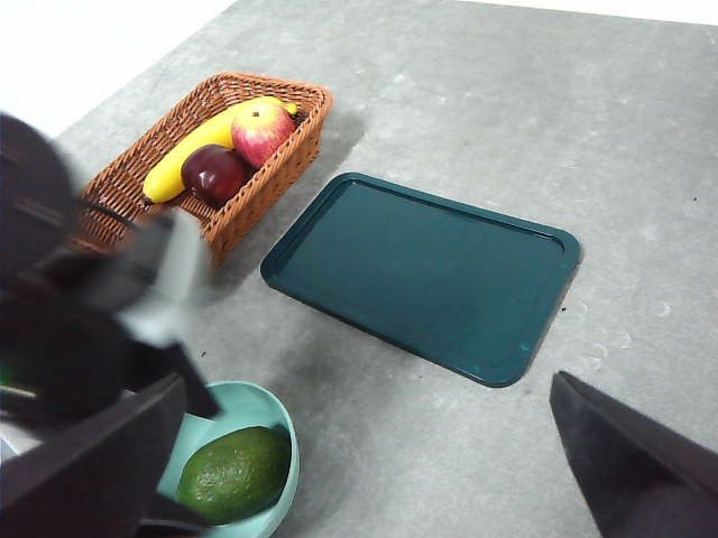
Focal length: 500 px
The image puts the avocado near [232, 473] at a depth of 33cm.
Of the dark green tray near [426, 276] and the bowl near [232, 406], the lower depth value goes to the bowl.
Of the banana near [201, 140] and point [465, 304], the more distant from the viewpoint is the banana near [201, 140].
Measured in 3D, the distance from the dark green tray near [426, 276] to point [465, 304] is 5cm.
